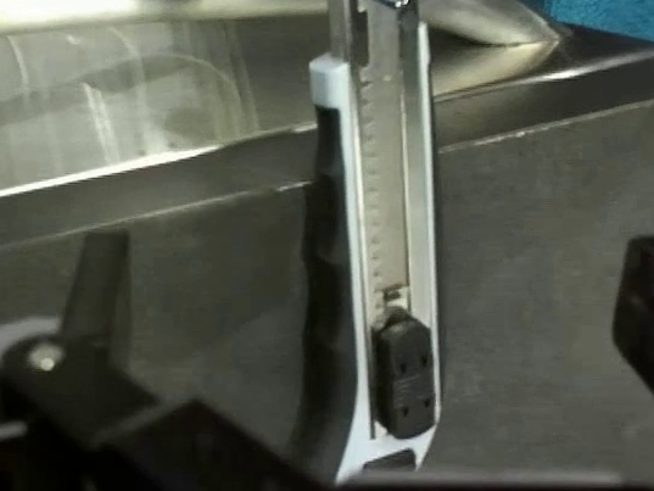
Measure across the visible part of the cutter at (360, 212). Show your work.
Actual size ≈ 3.6 cm
Edges: (305, 210), (436, 216)
Apparent size = √((436 − 305)² + (216 − 210)²) = 131 px
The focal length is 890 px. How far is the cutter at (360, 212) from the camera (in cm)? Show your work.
Distance from the camera = focal length × actual size ÷ apparent size = 890 × 3.6 ÷ 131 = 24.5 cm
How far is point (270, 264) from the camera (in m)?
0.253
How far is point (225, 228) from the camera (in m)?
0.244
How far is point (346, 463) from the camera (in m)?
0.268
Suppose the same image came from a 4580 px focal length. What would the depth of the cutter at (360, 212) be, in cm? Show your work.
Distance from the camera = focal length × actual size ÷ apparent size = 4580 × 3.6 ÷ 131 = 125.9 cm
